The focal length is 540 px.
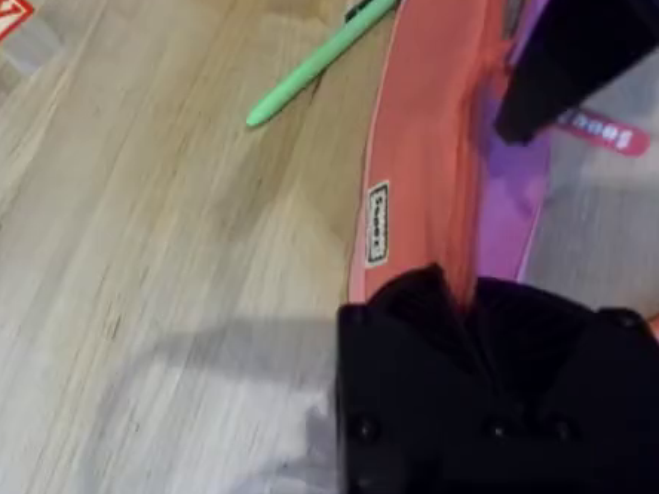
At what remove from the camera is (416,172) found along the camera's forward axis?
21.0 cm

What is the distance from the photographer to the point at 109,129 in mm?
304

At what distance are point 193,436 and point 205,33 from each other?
225mm

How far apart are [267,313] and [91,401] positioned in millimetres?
97

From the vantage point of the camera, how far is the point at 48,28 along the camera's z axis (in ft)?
1.00

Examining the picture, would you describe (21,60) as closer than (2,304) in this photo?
No

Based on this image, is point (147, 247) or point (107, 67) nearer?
point (147, 247)

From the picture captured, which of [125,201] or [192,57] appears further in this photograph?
[192,57]

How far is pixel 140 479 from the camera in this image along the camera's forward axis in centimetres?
25.5

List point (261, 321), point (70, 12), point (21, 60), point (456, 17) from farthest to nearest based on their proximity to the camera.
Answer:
1. point (70, 12)
2. point (21, 60)
3. point (261, 321)
4. point (456, 17)

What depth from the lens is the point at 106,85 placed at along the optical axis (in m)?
0.31

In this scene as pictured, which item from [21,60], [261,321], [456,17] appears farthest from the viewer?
[21,60]

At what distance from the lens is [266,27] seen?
0.32 meters

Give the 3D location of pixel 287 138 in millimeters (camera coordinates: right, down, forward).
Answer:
(-23, -60, 300)

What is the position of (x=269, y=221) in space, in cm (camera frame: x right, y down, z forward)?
(-3.2, -1.3, 28.8)

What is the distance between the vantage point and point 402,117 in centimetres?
22.6

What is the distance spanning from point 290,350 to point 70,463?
0.12 meters

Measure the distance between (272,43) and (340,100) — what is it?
0.05 m

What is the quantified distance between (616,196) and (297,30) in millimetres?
200

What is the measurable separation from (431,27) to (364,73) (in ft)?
0.29

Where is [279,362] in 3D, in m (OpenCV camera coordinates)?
(-0.025, 0.058, 0.268)

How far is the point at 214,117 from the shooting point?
0.999ft

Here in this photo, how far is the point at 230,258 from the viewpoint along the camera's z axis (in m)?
0.28
